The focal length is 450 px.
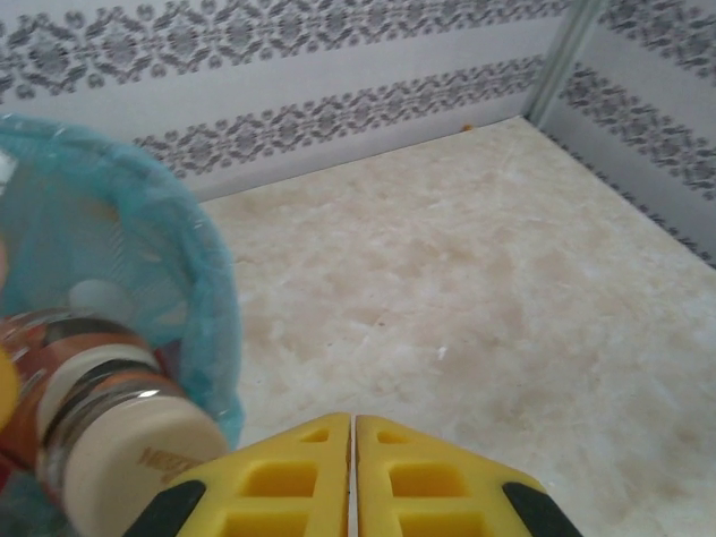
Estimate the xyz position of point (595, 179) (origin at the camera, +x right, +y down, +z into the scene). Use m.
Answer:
(0.392, -0.147, 0.740)

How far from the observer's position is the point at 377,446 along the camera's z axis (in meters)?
0.075

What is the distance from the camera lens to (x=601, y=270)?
0.608 metres

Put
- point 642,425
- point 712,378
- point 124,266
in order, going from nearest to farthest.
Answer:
point 124,266 → point 642,425 → point 712,378

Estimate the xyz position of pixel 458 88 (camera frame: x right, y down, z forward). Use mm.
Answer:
(162, -290, 723)

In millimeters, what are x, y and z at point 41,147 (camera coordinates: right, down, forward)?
(-154, -59, 212)

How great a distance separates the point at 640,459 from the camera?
17.50 inches

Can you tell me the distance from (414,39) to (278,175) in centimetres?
26.1

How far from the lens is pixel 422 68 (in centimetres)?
64.7

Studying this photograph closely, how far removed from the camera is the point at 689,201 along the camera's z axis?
0.704 meters

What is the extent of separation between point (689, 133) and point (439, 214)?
0.407 meters

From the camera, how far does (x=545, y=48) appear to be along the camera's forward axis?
768 mm

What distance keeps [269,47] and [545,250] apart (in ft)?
1.436

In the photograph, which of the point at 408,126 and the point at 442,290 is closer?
the point at 442,290

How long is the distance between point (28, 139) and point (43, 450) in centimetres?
15.8

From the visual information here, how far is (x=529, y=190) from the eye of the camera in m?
0.695

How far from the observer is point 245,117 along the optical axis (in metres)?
0.543

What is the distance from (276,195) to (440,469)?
570 millimetres

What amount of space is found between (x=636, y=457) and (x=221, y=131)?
0.577 meters

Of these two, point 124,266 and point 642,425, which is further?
point 642,425

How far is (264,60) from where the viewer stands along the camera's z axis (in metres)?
0.505

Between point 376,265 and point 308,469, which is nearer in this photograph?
point 308,469

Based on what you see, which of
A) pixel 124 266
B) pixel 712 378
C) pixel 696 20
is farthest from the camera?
pixel 696 20
